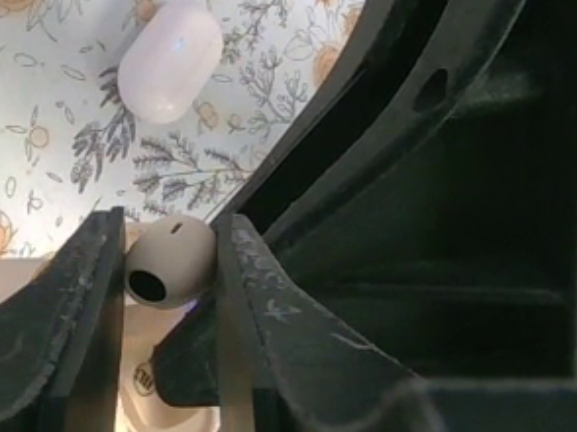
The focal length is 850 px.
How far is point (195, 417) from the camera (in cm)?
17.1
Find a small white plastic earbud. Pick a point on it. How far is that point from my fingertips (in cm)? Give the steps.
Where the fingertips would meet: at (166, 233), depth ≈ 14.9 cm
Small white plastic earbud: at (169, 262), depth ≈ 14.2 cm
Forward = object depth - fingertip depth = 14.2 - 14.9 = -0.7 cm
Right of the fingertips ≈ 0.1 cm
Down from the fingertips ≈ 0.4 cm
Straight-line distance = √(forward² + right² + down²) = √((-0.7)² + 0.1² + 0.4²) = 0.8 cm
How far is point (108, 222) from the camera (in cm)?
13.8
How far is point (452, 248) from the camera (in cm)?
15.9
